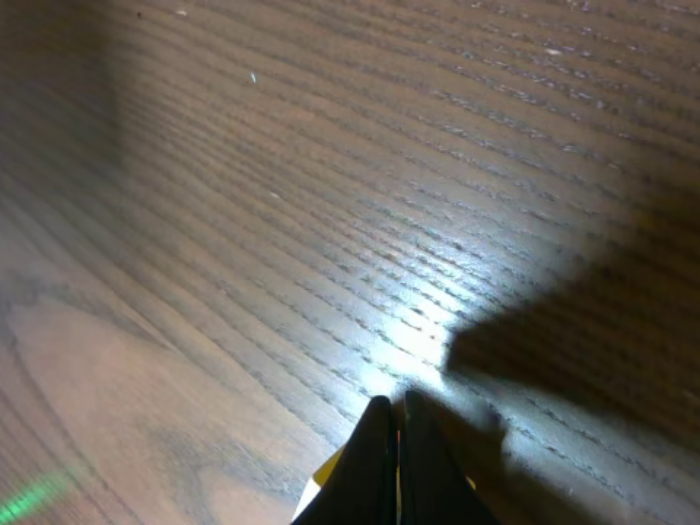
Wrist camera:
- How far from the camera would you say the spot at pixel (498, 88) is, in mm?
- Roughly 92 millimetres from the viewpoint.
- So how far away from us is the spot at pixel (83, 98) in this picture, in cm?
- I'd estimate 15.6 centimetres.
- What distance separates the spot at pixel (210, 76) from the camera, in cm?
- I'd estimate 12.9 centimetres.
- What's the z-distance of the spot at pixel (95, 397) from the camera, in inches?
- I'd estimate 7.1 inches.
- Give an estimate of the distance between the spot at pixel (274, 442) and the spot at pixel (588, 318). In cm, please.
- roughly 9.3 centimetres
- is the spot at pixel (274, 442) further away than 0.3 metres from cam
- no
